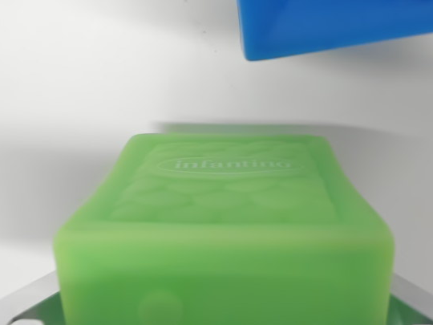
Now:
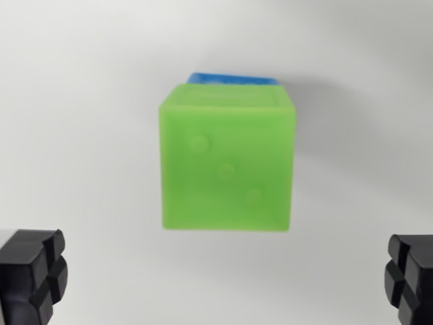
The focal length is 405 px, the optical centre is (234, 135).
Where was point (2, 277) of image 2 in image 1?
moved
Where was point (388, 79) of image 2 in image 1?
out of view
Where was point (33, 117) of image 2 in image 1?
out of view
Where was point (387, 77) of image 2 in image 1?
out of view
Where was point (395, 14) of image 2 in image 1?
out of view
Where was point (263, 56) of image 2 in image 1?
out of view
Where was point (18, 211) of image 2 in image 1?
out of view
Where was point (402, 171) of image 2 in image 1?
out of view
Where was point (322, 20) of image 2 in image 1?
out of view
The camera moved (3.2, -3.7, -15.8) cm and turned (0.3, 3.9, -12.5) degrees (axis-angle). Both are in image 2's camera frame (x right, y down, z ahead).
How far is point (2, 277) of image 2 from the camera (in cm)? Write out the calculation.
In image 1: it moved, so can't triangulate
Estimated depth ≈ 9.4 cm
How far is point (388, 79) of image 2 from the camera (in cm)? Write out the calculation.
In image 1: out of view, so can't triangulate
Estimated depth ≈ 25.9 cm
